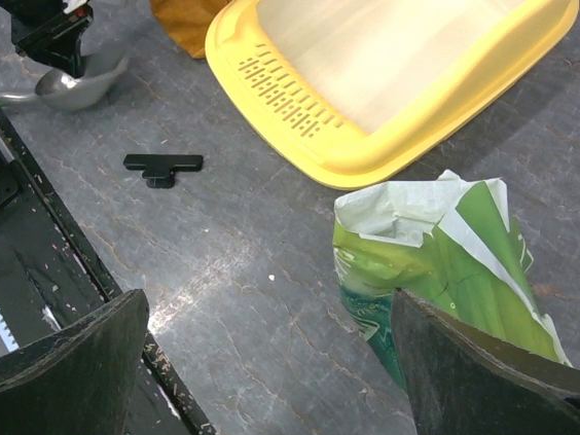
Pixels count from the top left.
Please report the left/right offset of the bag @ (x=428, y=241) from the gripper. Report lengths in cm. Round it. Spell it out.
Answer: right ten centimetres
How much does the wrist need to advance for the fingertips to be even with the bag @ (x=428, y=241)? Report lengths in cm. Round it. Spell it out.
Answer: nine centimetres
